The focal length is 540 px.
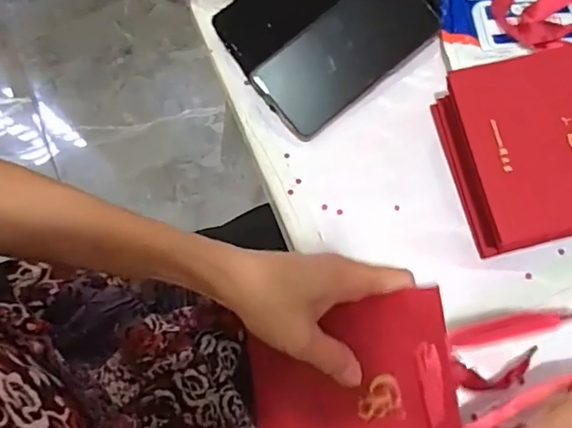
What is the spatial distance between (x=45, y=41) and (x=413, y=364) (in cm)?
152.3

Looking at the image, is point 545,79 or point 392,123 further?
point 392,123

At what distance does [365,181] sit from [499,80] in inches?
5.47

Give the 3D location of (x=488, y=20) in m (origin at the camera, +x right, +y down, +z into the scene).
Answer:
(0.183, -0.175, 0.457)

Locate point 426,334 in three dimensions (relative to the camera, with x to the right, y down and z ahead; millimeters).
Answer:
(93, 78, 359)

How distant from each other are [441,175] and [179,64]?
1140 millimetres

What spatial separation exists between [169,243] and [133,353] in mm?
145

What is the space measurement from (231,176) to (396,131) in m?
0.917

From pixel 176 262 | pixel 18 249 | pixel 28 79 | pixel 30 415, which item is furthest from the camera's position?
pixel 28 79

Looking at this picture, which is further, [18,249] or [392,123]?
[392,123]

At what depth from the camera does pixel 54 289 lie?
486 millimetres

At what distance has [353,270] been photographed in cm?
36.2

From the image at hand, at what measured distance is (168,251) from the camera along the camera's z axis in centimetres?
35.3

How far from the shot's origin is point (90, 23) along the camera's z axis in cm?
155.3

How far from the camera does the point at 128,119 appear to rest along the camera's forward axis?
1.415m

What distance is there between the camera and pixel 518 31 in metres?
0.441

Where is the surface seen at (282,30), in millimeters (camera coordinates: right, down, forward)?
(-2, -165, 473)

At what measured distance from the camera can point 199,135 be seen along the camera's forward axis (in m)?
1.374

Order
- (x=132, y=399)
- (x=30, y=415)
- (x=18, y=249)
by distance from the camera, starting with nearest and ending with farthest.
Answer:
(x=30, y=415) < (x=18, y=249) < (x=132, y=399)

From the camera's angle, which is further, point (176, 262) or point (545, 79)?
point (545, 79)

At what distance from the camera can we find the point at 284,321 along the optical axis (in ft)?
1.136

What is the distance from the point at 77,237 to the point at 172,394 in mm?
163

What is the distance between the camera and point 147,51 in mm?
1496
